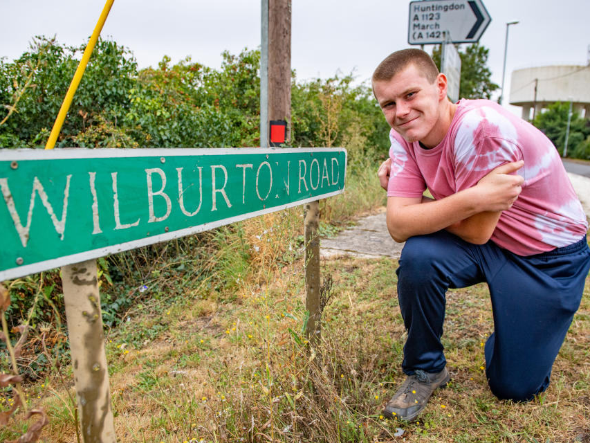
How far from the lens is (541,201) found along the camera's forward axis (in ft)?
6.07

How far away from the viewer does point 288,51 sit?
4372mm

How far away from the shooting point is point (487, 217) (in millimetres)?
1739

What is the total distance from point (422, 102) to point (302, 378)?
4.24 feet

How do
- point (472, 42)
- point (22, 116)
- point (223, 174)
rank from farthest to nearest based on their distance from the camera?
1. point (472, 42)
2. point (22, 116)
3. point (223, 174)

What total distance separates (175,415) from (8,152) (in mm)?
1437

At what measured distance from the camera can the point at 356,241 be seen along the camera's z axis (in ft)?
15.9

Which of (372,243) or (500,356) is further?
(372,243)

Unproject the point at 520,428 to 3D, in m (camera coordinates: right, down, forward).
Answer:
(0.96, 0.88, 1.73)

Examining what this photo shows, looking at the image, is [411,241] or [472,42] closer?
[411,241]

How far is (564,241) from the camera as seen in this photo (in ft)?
6.20

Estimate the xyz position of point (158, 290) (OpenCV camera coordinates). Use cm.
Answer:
(-130, 66, 389)

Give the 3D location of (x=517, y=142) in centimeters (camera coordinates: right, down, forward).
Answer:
(94, -33, 172)

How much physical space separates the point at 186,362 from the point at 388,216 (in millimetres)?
1551

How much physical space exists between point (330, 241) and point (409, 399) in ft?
10.1

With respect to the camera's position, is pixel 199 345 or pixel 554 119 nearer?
pixel 199 345

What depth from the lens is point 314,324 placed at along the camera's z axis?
188 centimetres

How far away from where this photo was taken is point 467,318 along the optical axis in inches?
108

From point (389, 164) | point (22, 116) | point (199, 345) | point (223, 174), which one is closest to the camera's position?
point (223, 174)

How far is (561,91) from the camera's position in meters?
57.9

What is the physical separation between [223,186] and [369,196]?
600 centimetres

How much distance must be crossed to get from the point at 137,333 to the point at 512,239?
2.75 meters

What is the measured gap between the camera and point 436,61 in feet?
52.7
